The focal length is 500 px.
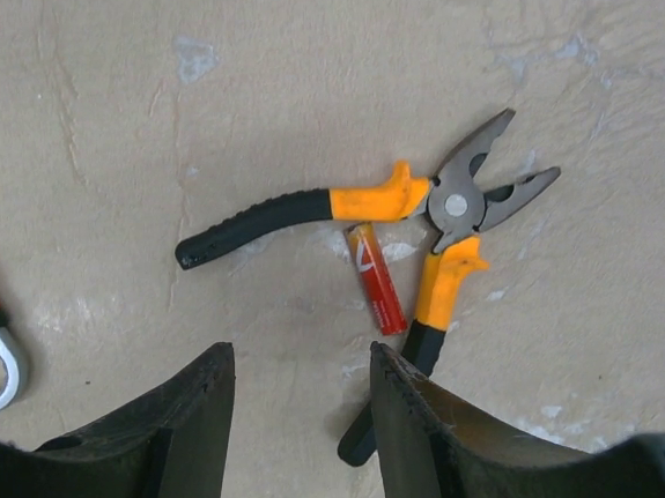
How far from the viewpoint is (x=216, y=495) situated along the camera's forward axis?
106mm

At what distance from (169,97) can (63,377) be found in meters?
0.114

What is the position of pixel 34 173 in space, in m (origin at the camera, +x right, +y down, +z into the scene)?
(-0.112, -0.028, 0.183)

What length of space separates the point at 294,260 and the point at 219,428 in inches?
3.61

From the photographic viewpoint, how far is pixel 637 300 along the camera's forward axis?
0.206m

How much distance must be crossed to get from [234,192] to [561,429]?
0.530ft

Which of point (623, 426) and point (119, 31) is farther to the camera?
point (623, 426)

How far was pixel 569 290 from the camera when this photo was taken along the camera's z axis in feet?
0.666

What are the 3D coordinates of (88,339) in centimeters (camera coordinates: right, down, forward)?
(-9.4, 3.5, 18.7)

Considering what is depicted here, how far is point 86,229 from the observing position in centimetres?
18.6

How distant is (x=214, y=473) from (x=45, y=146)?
0.144 metres

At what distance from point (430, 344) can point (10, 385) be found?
0.508ft

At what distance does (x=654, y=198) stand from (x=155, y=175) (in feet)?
0.640

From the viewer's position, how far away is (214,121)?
18.8 cm

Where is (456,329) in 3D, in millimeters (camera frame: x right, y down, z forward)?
(48, 32, 199)

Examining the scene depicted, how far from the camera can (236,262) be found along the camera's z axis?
19.1cm

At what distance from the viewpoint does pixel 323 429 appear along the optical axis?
0.643 feet

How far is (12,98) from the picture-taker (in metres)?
0.181

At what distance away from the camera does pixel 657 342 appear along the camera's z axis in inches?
8.14

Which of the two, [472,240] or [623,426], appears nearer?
[472,240]
